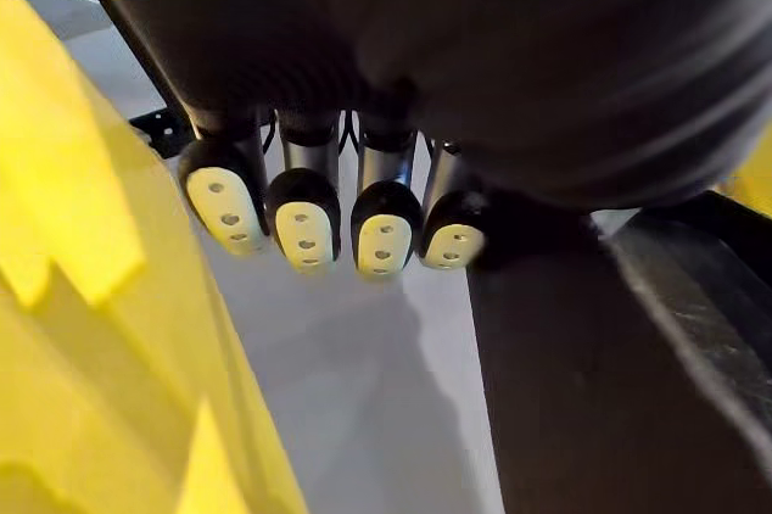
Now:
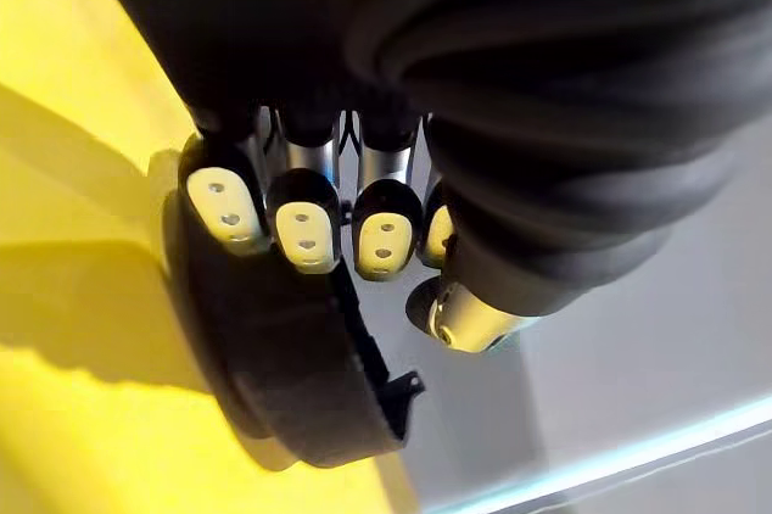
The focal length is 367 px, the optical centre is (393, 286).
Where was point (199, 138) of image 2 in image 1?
on the gripper
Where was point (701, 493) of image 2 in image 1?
out of view
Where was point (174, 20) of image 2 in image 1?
on the gripper
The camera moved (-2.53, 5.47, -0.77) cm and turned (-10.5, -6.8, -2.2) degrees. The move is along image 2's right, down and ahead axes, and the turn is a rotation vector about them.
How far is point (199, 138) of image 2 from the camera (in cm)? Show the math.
In image 1: it moves with the camera, so can't triangulate
Estimated depth ≈ 8.4 cm
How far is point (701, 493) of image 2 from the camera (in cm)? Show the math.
In image 1: out of view, so can't triangulate
Estimated depth ≈ 71.2 cm
